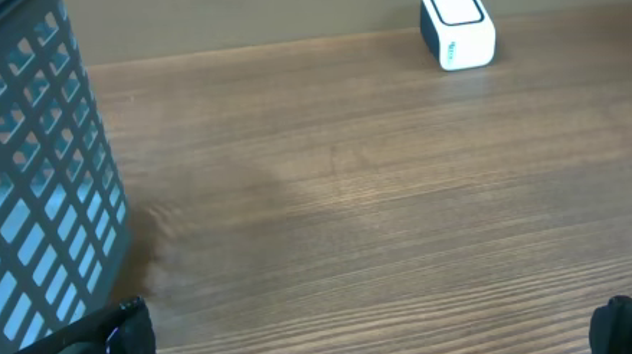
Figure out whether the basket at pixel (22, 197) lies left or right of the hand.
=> Left.
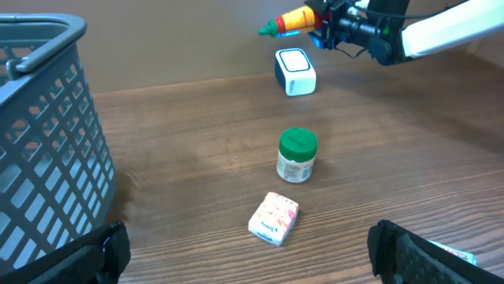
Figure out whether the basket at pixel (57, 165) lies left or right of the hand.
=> Left.
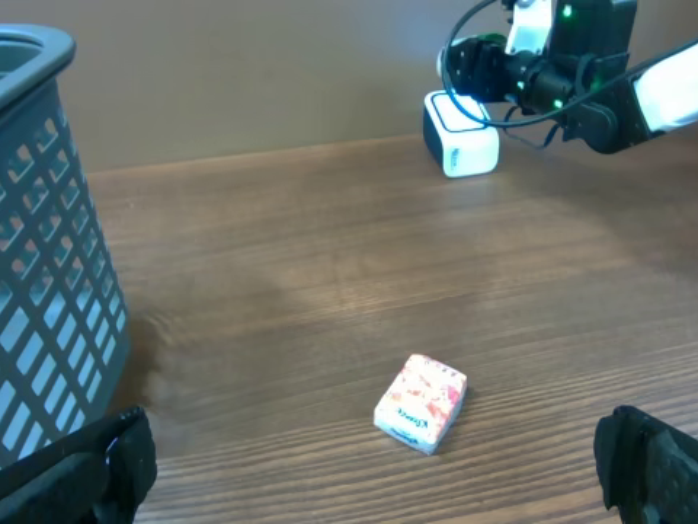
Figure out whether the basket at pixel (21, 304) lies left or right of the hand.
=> Left.
